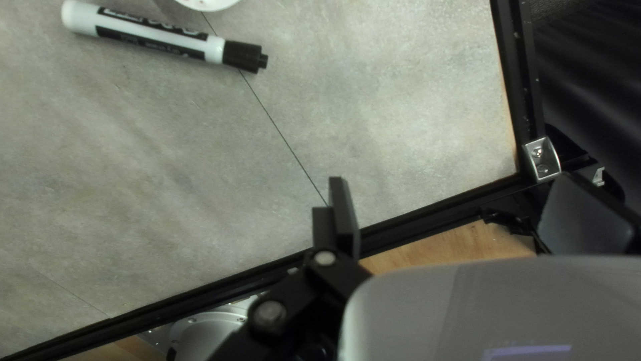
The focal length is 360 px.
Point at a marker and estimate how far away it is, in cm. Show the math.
Location: (90, 19)
Edges: (160, 50), (167, 24)
Size in pixels = sqrt((167 - 160)^2 + (50 - 24)^2) = 27 px
Real size ≈ 1.5 cm
Depth = focal length * real size / size in pixels = 360 * 1.5 / 27 = 20.0 cm
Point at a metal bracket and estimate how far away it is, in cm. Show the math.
Location: (544, 168)
Edges: (534, 140), (549, 180)
Size in pixels = sqrt((549 - 534)^2 + (180 - 140)^2) = 43 px
Real size ≈ 3.4 cm
Depth = focal length * real size / size in pixels = 360 * 3.4 / 43 = 28.5 cm
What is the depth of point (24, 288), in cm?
35.4
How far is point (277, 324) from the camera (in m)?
0.092
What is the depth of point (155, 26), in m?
0.207
